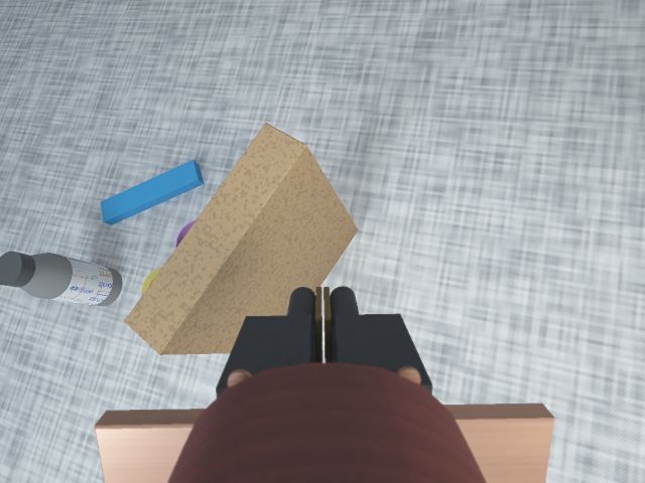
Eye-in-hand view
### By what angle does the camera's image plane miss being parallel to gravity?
69°

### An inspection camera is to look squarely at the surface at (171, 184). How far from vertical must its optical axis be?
1°

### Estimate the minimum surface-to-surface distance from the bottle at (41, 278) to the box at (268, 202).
16 cm

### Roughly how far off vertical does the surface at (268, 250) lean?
0°

